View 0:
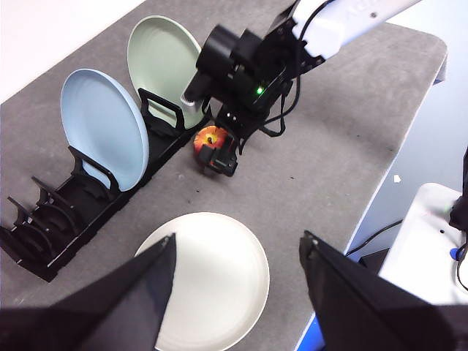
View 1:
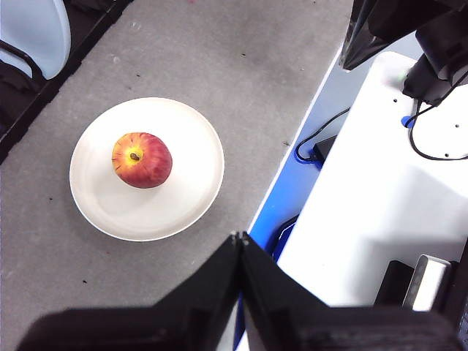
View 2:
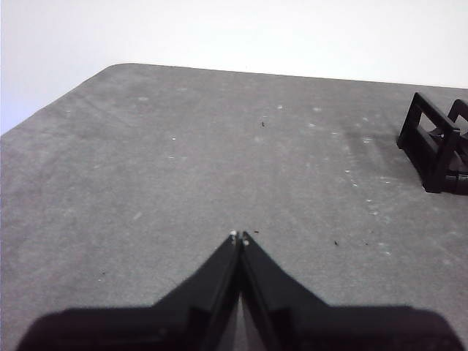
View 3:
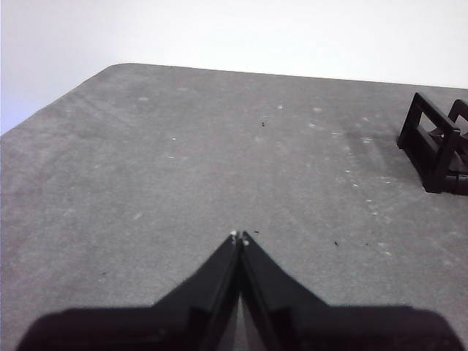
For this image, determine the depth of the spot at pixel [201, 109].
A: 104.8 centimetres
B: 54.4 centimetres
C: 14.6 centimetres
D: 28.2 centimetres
B

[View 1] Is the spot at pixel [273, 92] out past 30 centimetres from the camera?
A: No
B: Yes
B

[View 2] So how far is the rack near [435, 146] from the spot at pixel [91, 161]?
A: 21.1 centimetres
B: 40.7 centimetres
B

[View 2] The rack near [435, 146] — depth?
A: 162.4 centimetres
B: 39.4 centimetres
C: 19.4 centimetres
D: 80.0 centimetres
B

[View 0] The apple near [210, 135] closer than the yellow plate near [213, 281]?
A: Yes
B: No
B

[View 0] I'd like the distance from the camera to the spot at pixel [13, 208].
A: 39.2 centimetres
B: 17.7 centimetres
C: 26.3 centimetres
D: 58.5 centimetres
D

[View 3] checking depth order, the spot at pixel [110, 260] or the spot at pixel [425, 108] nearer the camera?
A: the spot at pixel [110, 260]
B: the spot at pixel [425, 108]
A

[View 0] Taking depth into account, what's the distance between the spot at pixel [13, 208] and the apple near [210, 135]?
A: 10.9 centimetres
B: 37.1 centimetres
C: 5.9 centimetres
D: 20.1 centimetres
B

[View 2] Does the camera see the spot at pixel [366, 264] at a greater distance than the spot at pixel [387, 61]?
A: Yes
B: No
B

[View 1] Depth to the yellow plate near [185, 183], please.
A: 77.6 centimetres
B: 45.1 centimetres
B

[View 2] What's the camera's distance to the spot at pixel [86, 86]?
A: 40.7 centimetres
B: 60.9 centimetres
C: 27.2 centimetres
B

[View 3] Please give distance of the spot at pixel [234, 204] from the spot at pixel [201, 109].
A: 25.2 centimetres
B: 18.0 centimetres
A

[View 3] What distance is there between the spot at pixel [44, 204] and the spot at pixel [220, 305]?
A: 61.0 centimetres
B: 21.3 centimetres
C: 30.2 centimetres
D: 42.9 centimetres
C

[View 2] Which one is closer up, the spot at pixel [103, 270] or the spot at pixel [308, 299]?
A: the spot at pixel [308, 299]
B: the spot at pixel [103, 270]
A

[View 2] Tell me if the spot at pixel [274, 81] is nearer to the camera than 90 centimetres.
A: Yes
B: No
A

